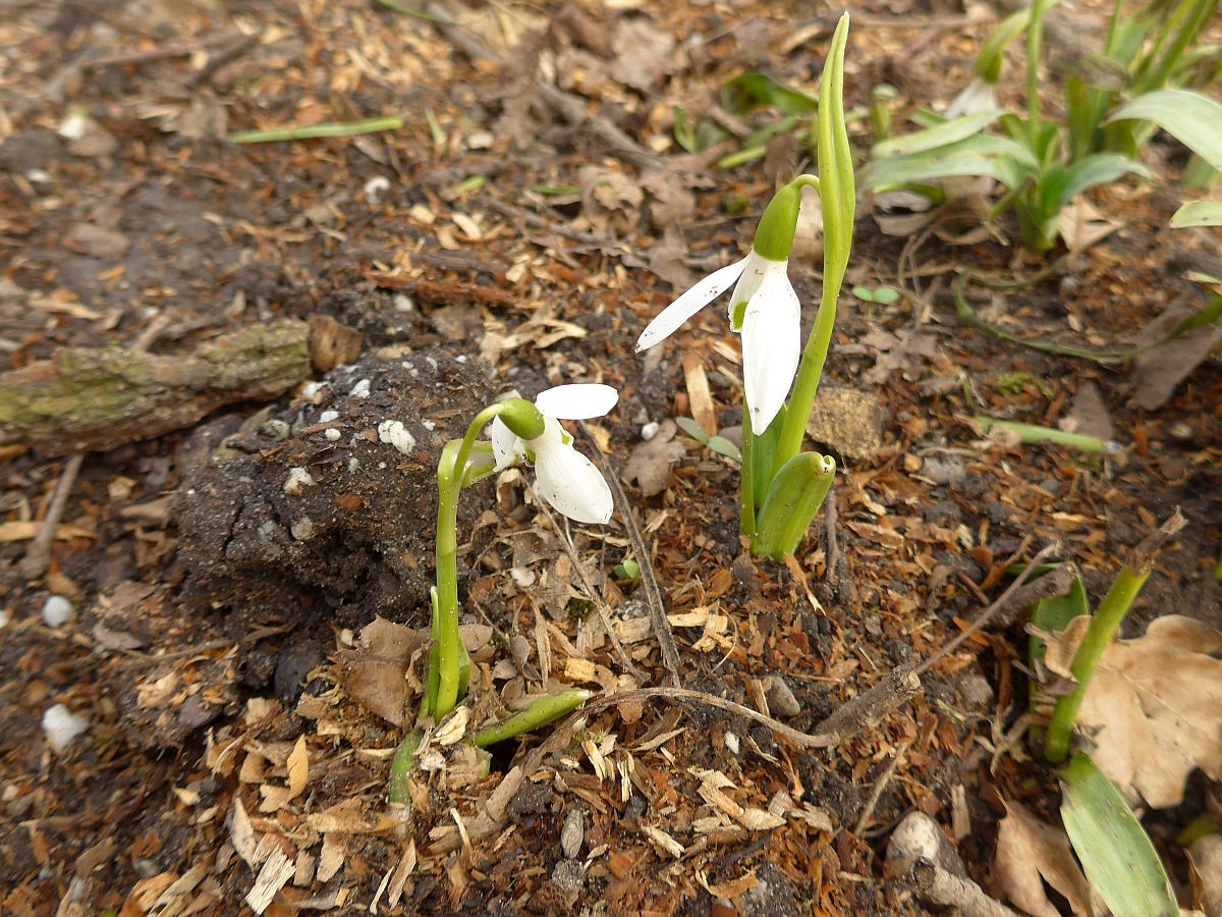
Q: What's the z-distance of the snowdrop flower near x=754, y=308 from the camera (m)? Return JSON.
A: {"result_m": 0.132}
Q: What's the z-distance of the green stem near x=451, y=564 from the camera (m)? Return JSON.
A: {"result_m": 0.131}
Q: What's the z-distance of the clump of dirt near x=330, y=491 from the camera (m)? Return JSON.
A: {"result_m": 0.154}
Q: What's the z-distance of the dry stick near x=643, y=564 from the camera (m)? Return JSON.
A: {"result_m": 0.163}
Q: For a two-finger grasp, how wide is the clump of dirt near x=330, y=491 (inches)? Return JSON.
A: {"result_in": 1.4}
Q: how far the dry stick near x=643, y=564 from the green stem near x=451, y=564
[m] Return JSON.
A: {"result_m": 0.040}
